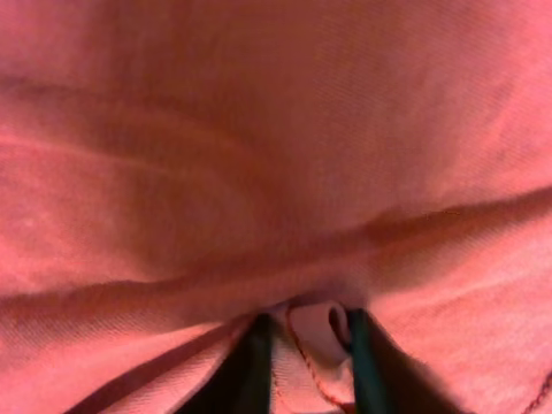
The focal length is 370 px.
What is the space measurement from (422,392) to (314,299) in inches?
1.59

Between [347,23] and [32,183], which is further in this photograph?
[32,183]

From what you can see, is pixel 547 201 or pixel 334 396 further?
pixel 334 396

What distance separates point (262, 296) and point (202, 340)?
2.2cm

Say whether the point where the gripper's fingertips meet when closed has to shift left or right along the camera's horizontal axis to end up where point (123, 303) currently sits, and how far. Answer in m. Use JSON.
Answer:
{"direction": "left", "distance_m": 0.047}

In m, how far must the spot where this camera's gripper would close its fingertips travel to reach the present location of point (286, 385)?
0.017

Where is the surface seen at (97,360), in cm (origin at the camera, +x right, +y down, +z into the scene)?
(-4.8, 4.2, 10.6)

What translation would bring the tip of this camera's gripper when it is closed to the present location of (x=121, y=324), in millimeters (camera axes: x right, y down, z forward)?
(-48, -4, 4)

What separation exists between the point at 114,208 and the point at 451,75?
0.265 ft

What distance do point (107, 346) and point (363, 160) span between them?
0.082 m

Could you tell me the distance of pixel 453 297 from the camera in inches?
3.48

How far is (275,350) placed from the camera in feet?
0.323

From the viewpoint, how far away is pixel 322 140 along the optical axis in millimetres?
80

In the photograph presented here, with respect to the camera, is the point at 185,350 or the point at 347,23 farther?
the point at 185,350

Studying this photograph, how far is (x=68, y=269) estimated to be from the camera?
0.326ft

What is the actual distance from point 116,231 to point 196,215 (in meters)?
0.020

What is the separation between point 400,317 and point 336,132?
5.0 centimetres

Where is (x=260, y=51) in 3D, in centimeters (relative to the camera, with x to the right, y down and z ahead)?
(-0.3, -3.1, 7.6)

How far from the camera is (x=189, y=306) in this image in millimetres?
97

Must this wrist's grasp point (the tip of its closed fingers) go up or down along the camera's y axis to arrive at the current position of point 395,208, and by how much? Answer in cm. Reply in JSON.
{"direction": "up", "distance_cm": 3.4}

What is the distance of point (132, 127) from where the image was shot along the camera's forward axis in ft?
0.279

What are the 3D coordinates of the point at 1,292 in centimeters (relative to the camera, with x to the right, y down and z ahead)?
(-7.1, 2.2, 10.3)

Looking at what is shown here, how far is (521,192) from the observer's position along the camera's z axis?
0.255 feet

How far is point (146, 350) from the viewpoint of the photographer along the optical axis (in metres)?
0.103

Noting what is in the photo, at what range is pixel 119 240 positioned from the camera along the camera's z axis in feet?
0.311
